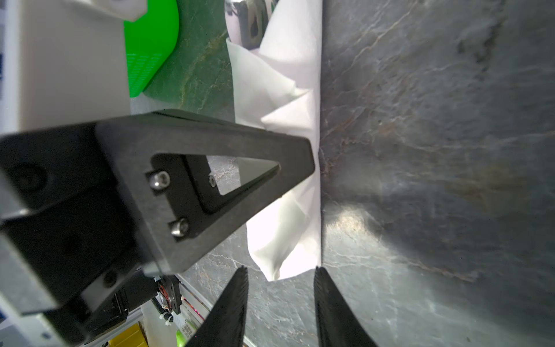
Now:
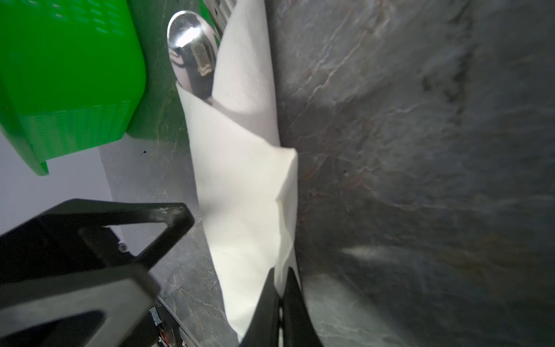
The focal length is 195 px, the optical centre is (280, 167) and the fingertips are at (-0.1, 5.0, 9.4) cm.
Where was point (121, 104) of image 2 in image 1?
[152, 56]
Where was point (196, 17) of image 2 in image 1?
out of view
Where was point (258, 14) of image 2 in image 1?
out of view
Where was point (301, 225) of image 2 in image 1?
[329, 171]
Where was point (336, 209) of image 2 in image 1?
[366, 154]
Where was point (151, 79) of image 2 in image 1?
[184, 36]
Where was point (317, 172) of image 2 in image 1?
[353, 123]
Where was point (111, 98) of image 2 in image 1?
[144, 49]
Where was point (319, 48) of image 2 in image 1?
[372, 14]
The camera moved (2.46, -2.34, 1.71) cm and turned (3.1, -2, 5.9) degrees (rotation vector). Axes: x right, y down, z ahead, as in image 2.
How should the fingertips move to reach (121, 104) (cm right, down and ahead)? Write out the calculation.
Match in image 1: (152, 56)
Lens distortion: small
Without the rotation = (152, 56) rotated by (-3.1, 2, -5.9) degrees = (155, 84)
Disparity in x = 155 − 121 = 34 px
Pixels from centre = 155 − 280 = -125 px
Depth = (focal length × move right − pixels from centre × move ahead) / disparity = (195 × 2.46 − (-125) × 1.71) / 34 = (479.7 − (-213.75)) / 34 = 693.45 / 34 = 20.4 cm
Right of the camera ≈ -16.8 cm
Down from the camera ≈ -6.2 cm
Offset = (right, down, depth) − fingertips = (-16.8, -6.2, 20.4) − (-0.1, 5.0, 9.4) = (-16.7, -11.2, 11.0) cm
Between the fingers? no
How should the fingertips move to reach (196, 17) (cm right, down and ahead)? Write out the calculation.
Match in image 1: out of view, so can't triangulate
Estimated depth ≈ 10.1 cm
Right of the camera ≈ -4.4 cm
Down from the camera ≈ -7.3 cm
Offset = (right, down, depth) − fingertips = (-4.4, -7.3, 10.1) − (-0.1, 5.0, 9.4) = (-4.3, -12.3, 0.7) cm
Between the fingers? no
